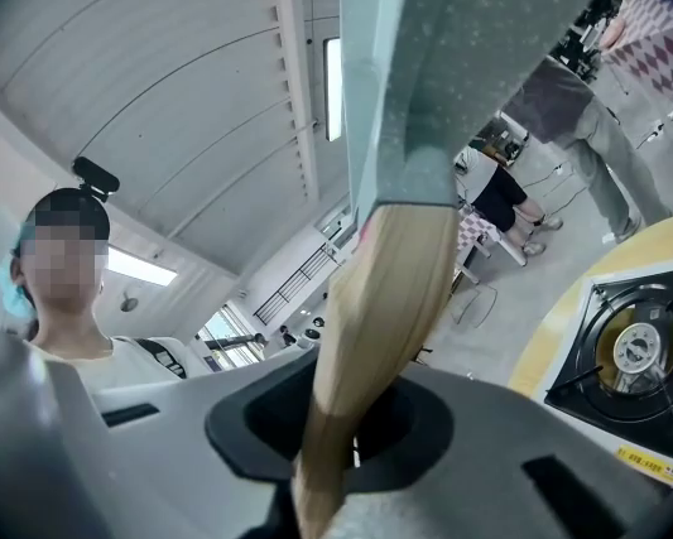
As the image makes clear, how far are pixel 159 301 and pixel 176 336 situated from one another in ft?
3.934

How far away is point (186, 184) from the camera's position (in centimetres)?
141.5

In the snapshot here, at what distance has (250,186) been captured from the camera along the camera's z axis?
2.108 metres

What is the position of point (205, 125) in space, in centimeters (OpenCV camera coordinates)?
(-111.7, -121.4, 115.5)

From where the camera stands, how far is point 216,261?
2.556 metres

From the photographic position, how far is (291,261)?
18.190ft

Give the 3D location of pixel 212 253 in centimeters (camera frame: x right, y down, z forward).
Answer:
(-173.3, -21.5, 236.2)

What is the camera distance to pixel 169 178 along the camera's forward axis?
123.5 centimetres

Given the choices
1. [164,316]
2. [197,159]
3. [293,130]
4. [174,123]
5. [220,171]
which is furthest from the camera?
[164,316]

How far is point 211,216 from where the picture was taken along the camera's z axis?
1.938 metres

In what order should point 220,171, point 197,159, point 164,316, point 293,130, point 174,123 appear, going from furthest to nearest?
1. point 164,316
2. point 293,130
3. point 220,171
4. point 197,159
5. point 174,123

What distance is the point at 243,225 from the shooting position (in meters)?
2.495

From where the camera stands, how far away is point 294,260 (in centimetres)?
555.8

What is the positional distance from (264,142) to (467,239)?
2443 mm

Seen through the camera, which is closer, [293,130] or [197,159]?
[197,159]

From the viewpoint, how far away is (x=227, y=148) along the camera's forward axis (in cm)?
149.6

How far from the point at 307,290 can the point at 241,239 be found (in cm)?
309.6

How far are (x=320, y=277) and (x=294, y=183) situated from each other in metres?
3.260

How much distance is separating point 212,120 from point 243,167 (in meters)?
0.653

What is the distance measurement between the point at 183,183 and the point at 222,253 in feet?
4.308

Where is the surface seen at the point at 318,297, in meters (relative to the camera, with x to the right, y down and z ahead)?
(-0.539, 0.853, 5.749)

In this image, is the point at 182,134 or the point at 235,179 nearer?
the point at 182,134

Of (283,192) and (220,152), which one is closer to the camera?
(220,152)
